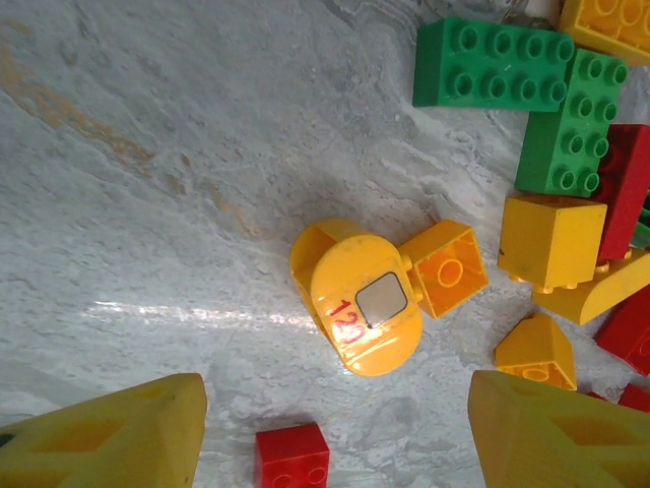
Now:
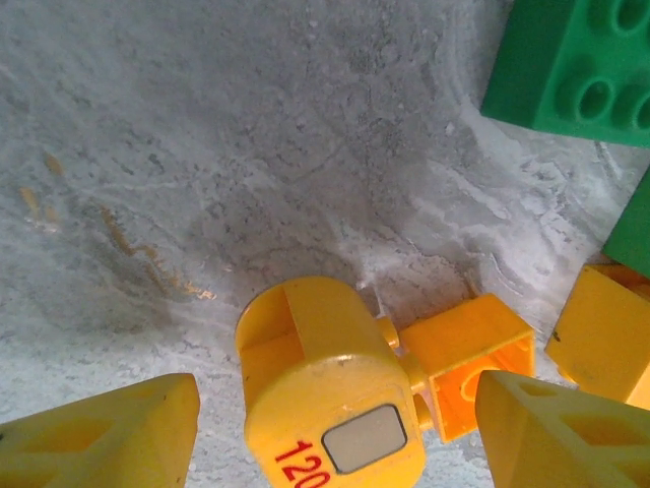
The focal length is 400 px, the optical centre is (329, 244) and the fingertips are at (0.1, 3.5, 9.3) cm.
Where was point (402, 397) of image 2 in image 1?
[399, 267]
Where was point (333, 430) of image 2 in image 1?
[361, 291]
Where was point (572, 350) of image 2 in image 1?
[512, 257]
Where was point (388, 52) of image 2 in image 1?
[354, 79]
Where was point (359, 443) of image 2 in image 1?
[378, 303]
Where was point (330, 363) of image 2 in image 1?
[353, 241]
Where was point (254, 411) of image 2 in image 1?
[313, 280]
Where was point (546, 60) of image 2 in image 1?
[437, 69]
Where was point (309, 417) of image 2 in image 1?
[345, 282]
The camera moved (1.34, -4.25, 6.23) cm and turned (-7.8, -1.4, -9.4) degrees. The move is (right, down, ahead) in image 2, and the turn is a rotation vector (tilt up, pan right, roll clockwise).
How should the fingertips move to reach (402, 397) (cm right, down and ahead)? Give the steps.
In image 1: (399, 267)
Lens distortion: small
Corrected for the turn = (399, 267) rotated by (7.8, 1.4, 9.4) degrees = (409, 225)
Disparity in y = 225 - 397 = -172 px
Pixels from centre = 225 - 244 = -19 px
Depth = (focal length * move down - pixels from centre * move ahead) / disparity = (400 * (-4.25) - (-19) * 6.23) / (-172) = (-1700 - (-118.37)) / (-172) = -1581.63 / (-172) = 9.2 cm
Right of the camera = (x - centre x) * depth / focal length = (402 - 329) * 9.2 / 400 = 1.7 cm
Down from the camera = (y - centre y) * depth / focal length = (397 - 244) * 9.2 / 400 = 3.5 cm
Offset = (right, down, depth) - fingertips = (1.7, 3.5, 9.2) - (0.1, 3.5, 9.3) = (1.6, 0.0, -0.1) cm
Between the fingers? yes
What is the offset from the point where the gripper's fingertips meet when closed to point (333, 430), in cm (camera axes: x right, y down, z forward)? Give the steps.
In image 1: (361, 291)
Lens distortion: small
Corrected for the turn = (361, 291) rotated by (7.8, 1.4, 9.4) degrees = (367, 242)
Disparity in y = 242 - 430 = -188 px
Pixels from centre = 242 - 244 = -2 px
Depth = (focal length * move down - pixels from centre * move ahead) / disparity = (400 * (-4.25) - (-2) * 6.23) / (-188) = (-1700 - (-12.46)) / (-188) = -1687.54 / (-188) = 9.0 cm
Right of the camera = (x - centre x) * depth / focal length = (333 - 329) * 9.0 / 400 = 0.1 cm
Down from the camera = (y - centre y) * depth / focal length = (430 - 244) * 9.0 / 400 = 4.2 cm
Offset = (right, down, depth) - fingertips = (0.1, 4.2, 9.0) - (0.1, 3.5, 9.3) = (0.0, 0.7, -0.3) cm
Between the fingers? yes
